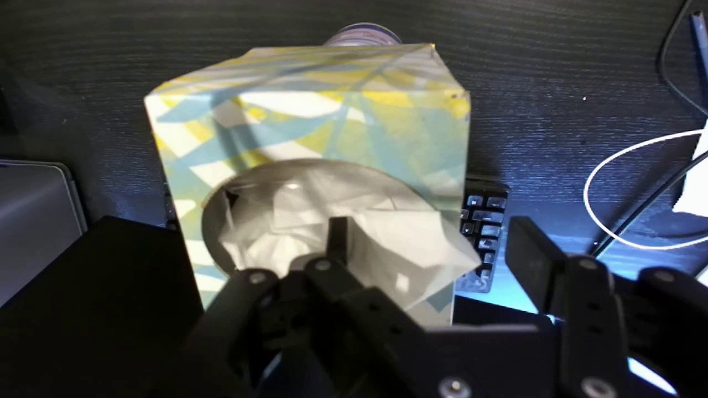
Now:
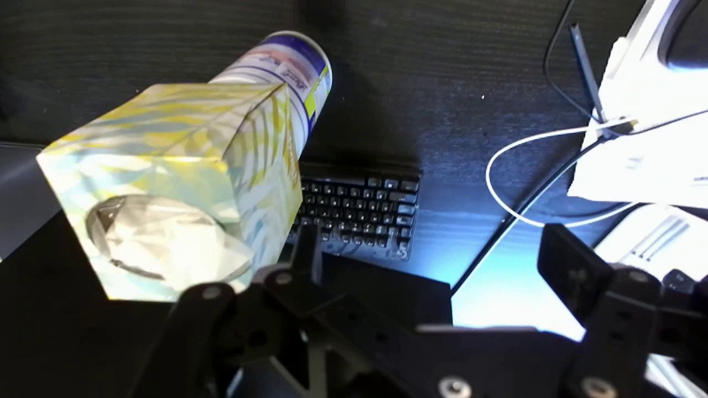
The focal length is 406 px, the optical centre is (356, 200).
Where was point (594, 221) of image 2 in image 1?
[701, 242]
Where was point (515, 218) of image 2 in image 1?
[612, 239]
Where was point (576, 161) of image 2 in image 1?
[686, 172]
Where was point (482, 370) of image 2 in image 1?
on the gripper
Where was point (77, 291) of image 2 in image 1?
[110, 338]
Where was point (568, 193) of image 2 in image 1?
[674, 209]
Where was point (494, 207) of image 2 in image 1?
[587, 227]
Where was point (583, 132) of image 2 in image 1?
[697, 137]
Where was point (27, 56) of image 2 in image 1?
[50, 56]
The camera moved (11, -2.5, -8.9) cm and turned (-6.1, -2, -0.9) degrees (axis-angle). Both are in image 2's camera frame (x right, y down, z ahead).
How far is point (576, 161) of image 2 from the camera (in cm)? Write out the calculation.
Match in image 1: (686, 172)
Lens distortion: small
Corrected for the turn = (686, 172) rotated by (6.1, 2, 0.9) degrees = (715, 132)
Shift in x = 715 - 576 = 139 px
Pixels from centre = 715 - 356 = 359 px
Depth = (focal length × move right - pixels from centre × move ahead) / shift = (406 × 11 - 359 × (-8.9)) / 139 = (4466 - (-3195.1)) / 139 = 7661.1 / 139 = 55.1 cm
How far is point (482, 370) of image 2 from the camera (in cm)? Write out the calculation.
Match in image 1: it moves with the camera, so can't triangulate
Depth by eye ≈ 8.3 cm
